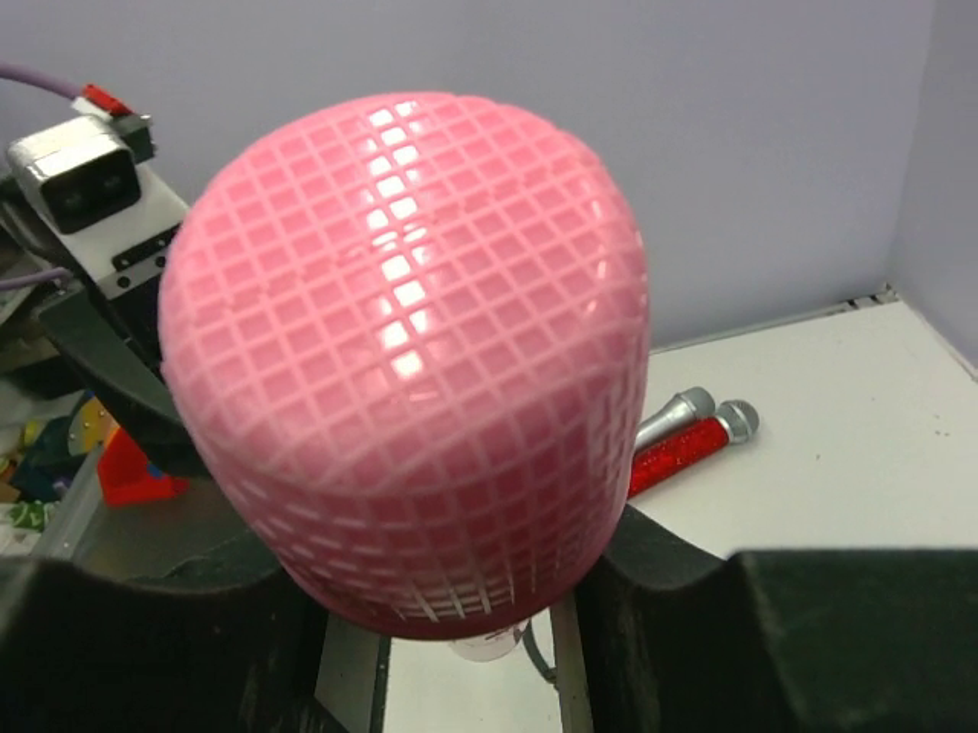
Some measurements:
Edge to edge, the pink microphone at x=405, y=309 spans 1.9 in.
